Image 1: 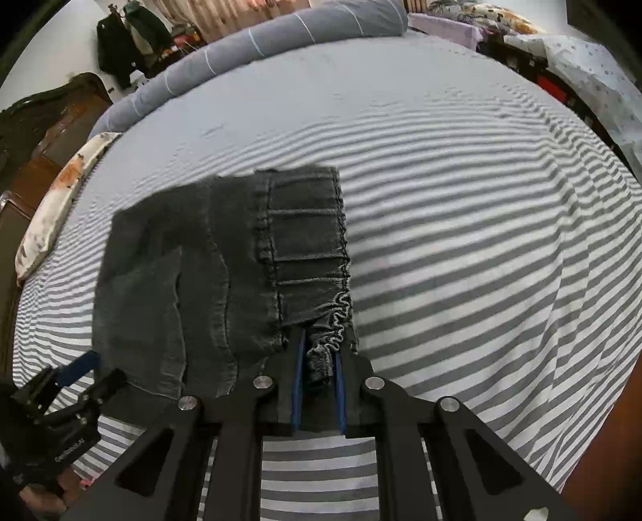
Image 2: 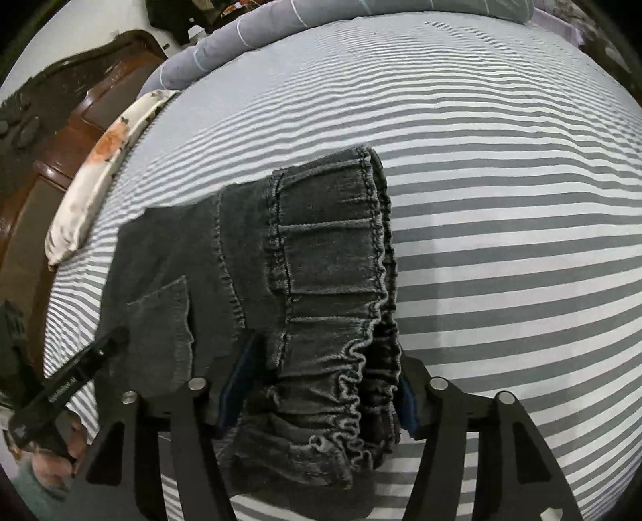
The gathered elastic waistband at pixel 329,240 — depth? 9.6cm.
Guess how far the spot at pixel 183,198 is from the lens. 23.6cm.
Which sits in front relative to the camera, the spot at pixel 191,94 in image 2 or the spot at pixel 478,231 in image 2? The spot at pixel 478,231 in image 2.
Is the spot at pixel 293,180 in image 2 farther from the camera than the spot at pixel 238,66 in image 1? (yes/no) No.
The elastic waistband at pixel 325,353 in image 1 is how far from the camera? 9.9cm.
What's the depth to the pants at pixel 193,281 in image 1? 14.2cm.
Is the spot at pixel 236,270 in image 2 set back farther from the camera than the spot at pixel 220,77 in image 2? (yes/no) No.
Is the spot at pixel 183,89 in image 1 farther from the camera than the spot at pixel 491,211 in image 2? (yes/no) Yes.
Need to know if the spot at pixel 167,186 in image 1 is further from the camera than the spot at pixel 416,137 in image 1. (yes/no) Yes.
